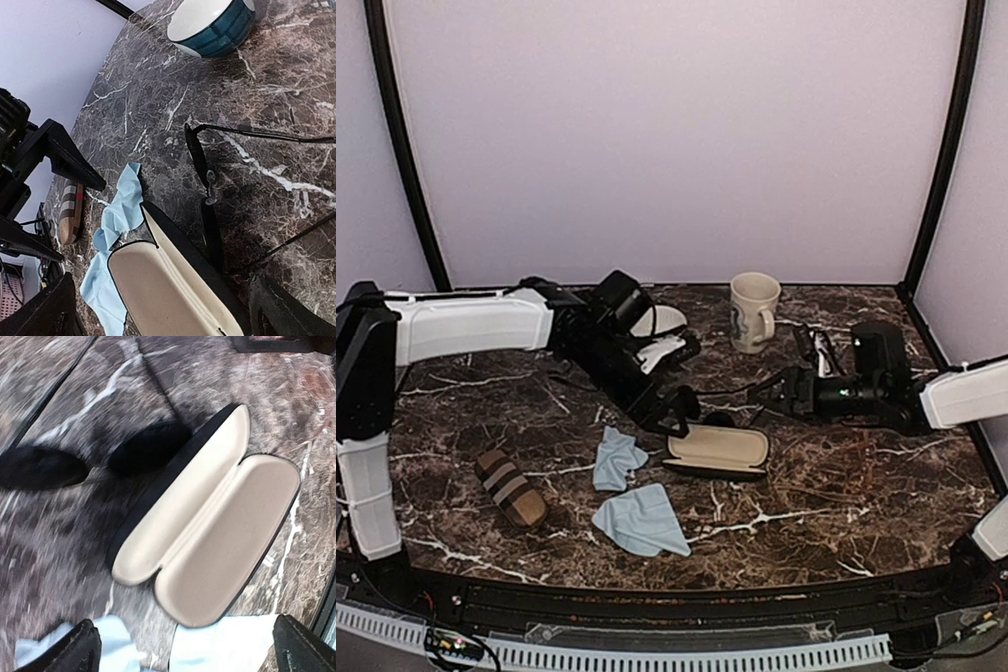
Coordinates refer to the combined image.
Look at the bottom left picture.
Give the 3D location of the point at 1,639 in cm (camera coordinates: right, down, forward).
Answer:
(-13.2, 10.5, 13.6)

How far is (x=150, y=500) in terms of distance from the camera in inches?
5.33

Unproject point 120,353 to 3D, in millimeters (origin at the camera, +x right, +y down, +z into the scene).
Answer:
(-44, -135, 184)

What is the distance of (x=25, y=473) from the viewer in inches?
5.18

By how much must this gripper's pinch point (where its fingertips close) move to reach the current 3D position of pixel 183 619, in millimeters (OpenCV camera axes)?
(2, 24, 59)

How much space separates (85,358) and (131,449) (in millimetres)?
106

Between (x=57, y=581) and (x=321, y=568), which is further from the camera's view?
(x=321, y=568)

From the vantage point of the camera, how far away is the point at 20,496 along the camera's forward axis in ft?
0.502

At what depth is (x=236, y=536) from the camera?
0.175 metres

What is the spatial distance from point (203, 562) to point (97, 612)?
0.295 feet

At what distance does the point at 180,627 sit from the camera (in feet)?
0.607

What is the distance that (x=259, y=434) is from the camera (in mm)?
227

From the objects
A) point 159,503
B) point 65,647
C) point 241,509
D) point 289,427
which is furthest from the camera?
point 289,427

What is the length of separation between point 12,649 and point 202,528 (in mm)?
188

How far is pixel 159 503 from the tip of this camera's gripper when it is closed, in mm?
72

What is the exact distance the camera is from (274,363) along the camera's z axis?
24.8cm

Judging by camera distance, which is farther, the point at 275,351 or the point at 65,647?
the point at 275,351

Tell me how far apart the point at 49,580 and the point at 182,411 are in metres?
0.174

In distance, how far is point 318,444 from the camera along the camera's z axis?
0.860 feet

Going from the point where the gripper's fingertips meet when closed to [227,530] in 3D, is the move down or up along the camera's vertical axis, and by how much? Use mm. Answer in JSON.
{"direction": "up", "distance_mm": 34}

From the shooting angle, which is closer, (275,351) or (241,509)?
(275,351)

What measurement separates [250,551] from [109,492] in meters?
0.111

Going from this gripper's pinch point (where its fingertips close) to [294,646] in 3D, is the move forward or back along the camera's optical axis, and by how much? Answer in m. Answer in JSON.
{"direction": "back", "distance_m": 0.025}

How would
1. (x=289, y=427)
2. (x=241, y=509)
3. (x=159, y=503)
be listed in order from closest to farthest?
(x=159, y=503), (x=241, y=509), (x=289, y=427)

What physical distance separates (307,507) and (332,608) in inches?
6.19

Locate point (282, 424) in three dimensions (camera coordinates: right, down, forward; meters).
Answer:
(0.128, -0.090, 0.240)

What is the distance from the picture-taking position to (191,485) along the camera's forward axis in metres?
0.177
